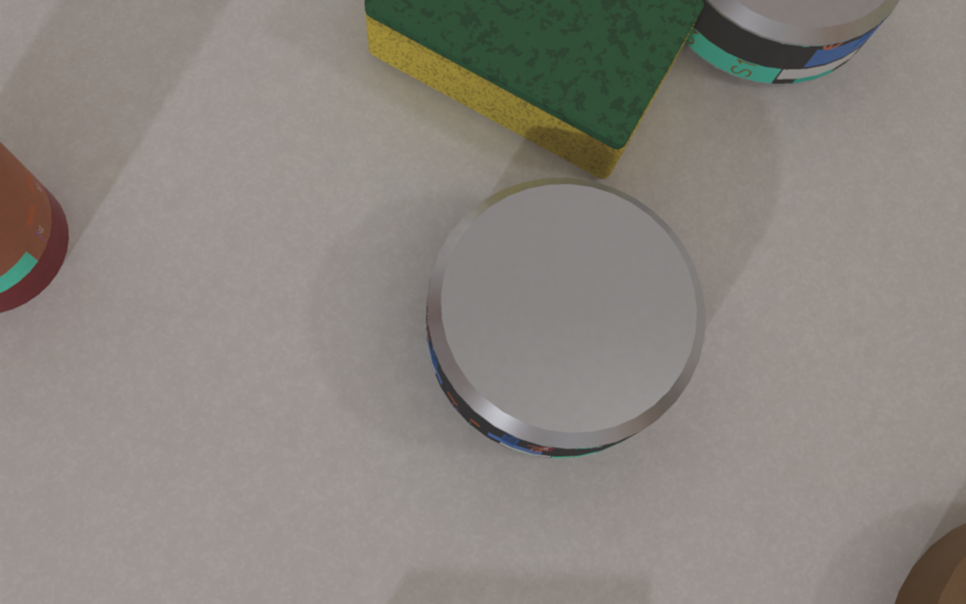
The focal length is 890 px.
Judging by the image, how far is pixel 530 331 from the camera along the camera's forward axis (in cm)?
26.3

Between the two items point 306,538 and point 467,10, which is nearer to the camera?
point 306,538

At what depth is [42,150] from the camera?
305 mm

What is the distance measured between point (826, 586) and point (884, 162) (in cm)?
15.2

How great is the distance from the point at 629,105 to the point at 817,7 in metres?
0.075

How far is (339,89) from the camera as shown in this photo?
1.047 ft

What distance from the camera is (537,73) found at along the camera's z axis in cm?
29.2

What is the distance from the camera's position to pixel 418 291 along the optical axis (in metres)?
0.301

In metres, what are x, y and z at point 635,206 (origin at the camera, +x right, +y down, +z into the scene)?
(0.047, -0.030, 0.277)

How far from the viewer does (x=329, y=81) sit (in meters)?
0.320

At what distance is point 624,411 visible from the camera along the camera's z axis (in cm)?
25.9

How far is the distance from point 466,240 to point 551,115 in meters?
0.057

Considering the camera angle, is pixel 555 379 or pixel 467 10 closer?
pixel 555 379

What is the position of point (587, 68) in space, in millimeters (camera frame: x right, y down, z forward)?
(34, -77, 294)

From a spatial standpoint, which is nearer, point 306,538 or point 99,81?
point 306,538

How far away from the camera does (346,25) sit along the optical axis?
327 mm

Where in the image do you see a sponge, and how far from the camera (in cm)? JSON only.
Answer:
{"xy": [541, 63], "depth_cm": 29.3}

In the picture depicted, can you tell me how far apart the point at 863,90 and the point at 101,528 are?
0.999ft
